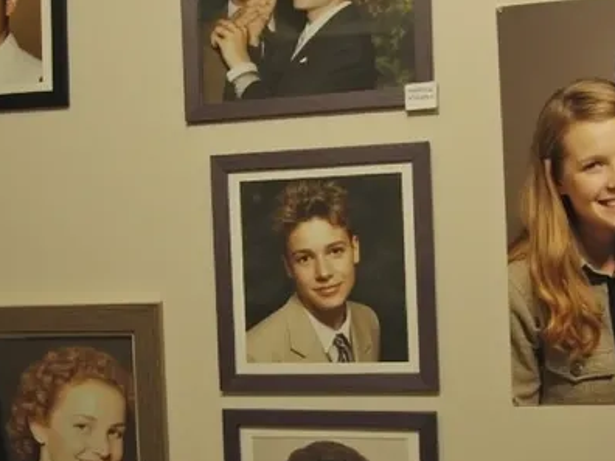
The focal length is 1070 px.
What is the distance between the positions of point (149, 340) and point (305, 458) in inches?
15.9

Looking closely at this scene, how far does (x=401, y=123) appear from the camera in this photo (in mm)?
2094

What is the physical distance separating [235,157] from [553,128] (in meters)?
0.63

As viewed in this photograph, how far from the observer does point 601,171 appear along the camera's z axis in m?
2.00

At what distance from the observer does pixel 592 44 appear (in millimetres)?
2002

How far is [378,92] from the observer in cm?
209

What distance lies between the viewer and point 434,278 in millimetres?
2067

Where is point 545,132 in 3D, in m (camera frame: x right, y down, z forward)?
(0.45, -0.18, 2.03)

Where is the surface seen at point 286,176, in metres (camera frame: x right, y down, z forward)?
(-0.04, -0.11, 2.15)

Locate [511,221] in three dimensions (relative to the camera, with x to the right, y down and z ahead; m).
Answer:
(0.39, -0.02, 2.04)

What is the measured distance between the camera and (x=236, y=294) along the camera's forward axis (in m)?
2.17

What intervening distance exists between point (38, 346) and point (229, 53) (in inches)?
29.3

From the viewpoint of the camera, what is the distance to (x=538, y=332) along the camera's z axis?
2.02m

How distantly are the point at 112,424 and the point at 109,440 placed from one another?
0.03m

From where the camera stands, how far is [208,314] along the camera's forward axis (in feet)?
7.20

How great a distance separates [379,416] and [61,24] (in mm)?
1058

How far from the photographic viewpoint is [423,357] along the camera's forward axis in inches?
81.3

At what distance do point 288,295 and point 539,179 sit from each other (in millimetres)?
542
